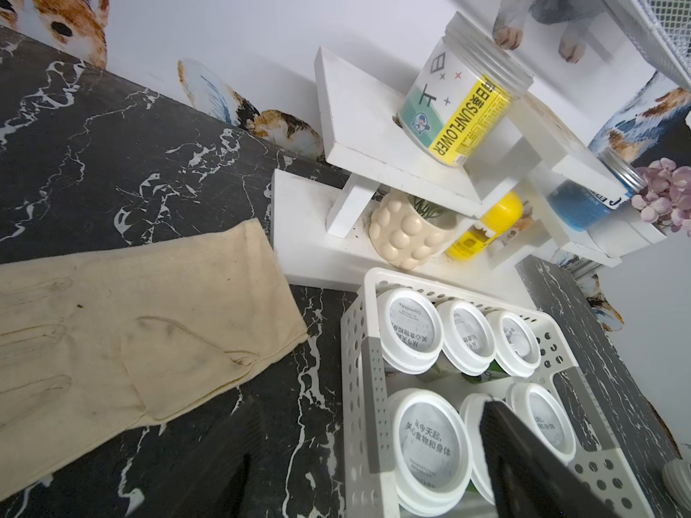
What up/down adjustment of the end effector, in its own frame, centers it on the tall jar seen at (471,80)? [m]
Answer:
0.099m up
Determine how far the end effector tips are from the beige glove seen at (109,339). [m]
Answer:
0.200m
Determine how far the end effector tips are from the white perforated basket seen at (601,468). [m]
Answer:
0.387m
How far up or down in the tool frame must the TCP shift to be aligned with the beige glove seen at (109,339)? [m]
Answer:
0.045m down
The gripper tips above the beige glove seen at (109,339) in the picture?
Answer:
no
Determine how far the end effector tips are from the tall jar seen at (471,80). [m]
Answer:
0.229m
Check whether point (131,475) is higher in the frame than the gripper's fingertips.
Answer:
no
